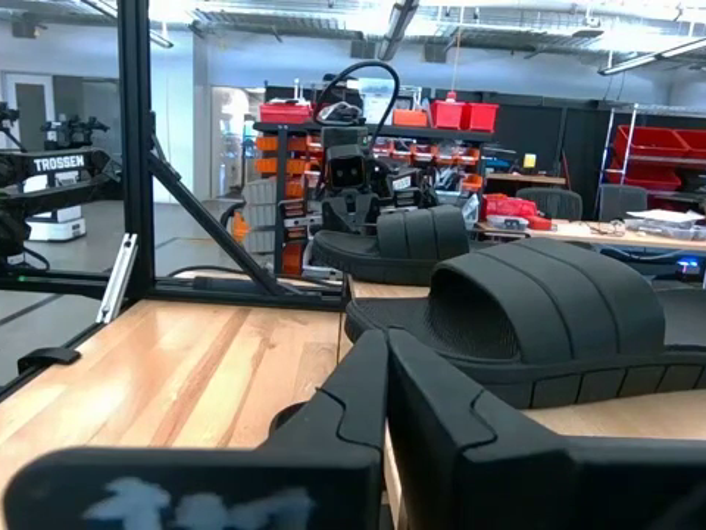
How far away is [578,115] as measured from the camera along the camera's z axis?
12.916ft

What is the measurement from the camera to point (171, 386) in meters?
0.48

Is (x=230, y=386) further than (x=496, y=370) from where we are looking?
Yes

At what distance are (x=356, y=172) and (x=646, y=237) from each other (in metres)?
2.06

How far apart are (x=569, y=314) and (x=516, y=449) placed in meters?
0.17

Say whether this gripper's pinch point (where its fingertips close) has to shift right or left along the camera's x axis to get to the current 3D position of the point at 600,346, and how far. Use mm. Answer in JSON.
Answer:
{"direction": "right", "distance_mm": 102}

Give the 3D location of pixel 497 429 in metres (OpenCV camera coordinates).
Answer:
(0.019, 0.021, 0.062)

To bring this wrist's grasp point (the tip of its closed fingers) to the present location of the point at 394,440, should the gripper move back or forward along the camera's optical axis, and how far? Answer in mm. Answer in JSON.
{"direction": "back", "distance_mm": 20}

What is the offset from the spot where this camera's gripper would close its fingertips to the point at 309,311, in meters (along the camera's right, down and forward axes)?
(-0.074, 0.053, 0.625)

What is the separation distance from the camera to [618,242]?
2100 millimetres

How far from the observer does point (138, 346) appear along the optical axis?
0.57m

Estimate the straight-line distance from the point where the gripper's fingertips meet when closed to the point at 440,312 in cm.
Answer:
15.9

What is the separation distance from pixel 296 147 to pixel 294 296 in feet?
5.92

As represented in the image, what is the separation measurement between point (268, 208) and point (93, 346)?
78.16 inches

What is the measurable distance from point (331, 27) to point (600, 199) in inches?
105.94

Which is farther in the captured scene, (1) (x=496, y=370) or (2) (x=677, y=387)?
(2) (x=677, y=387)

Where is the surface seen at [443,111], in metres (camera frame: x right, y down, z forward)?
(0.391, -0.669, 2.089)

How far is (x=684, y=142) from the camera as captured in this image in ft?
12.24

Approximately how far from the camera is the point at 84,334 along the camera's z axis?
58.6cm

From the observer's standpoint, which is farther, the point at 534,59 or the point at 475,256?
the point at 534,59

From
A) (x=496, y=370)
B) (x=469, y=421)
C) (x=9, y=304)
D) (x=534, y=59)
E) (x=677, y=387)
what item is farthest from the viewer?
(x=534, y=59)

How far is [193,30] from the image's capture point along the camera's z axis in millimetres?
4226

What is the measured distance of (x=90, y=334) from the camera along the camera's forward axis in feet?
1.93

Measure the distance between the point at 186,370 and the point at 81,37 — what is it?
4718 millimetres

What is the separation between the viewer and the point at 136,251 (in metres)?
0.70

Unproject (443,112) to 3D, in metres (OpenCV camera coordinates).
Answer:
(0.391, -0.664, 2.090)

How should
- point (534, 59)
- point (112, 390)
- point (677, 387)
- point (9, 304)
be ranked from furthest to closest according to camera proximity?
1. point (534, 59)
2. point (9, 304)
3. point (112, 390)
4. point (677, 387)
